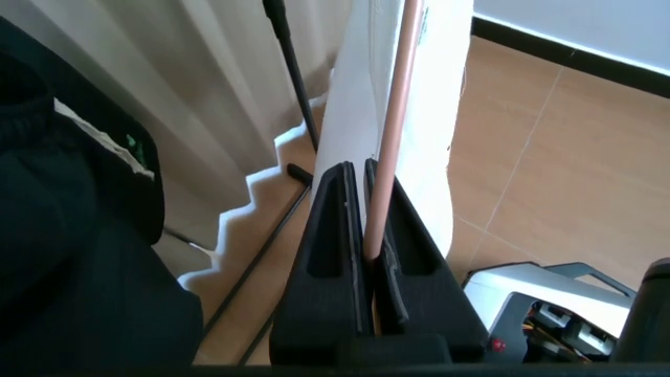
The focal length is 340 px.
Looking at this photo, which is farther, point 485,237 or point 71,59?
point 485,237

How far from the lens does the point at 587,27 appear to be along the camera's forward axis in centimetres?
124.3

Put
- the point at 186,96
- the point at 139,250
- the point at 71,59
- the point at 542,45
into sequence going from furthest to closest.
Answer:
the point at 542,45 > the point at 186,96 > the point at 71,59 > the point at 139,250

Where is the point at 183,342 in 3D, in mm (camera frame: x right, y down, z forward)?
(-201, 209, 449)

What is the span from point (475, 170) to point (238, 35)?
92.4 centimetres

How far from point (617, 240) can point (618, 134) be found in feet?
1.349

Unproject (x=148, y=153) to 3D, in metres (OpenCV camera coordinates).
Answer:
(-0.367, -0.066, 0.666)

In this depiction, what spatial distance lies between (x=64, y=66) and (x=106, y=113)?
93 millimetres

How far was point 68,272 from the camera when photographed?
29.4 centimetres

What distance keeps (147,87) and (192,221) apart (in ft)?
1.477

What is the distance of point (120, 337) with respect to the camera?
339 millimetres

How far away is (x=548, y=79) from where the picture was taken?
1.369 m

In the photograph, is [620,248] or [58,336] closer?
[58,336]

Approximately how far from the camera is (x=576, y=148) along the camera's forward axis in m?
1.231

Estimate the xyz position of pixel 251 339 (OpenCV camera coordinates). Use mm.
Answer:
(-272, 508, 1115)

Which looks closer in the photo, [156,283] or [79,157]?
[79,157]

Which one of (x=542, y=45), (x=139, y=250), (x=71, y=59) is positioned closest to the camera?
(x=139, y=250)

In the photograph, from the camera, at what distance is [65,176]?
0.310 metres

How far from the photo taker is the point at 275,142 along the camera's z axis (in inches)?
51.45

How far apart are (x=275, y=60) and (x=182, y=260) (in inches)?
27.23

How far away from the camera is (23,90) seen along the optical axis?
1.041 feet

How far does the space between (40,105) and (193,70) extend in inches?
21.45

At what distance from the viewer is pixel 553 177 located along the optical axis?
120.0 centimetres
